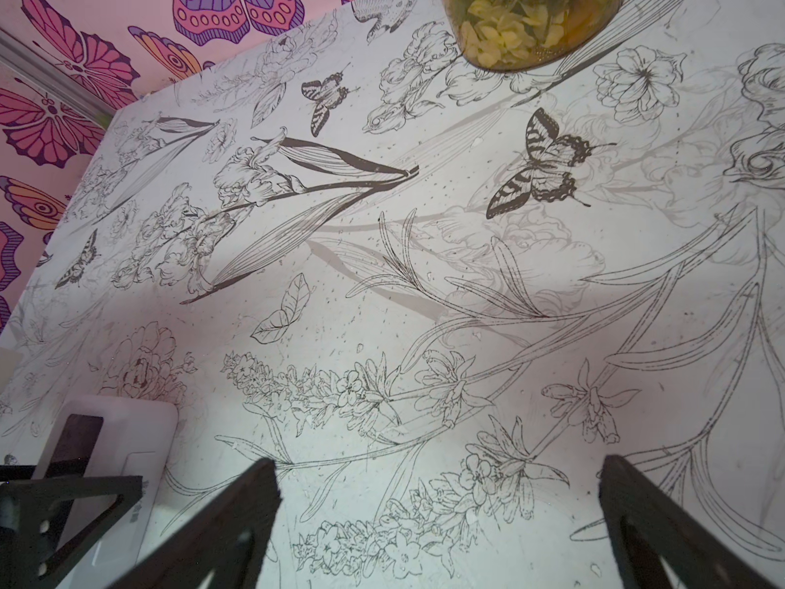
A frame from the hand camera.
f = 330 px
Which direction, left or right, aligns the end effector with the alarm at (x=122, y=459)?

Left

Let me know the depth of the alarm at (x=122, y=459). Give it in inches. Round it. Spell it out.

Ten inches

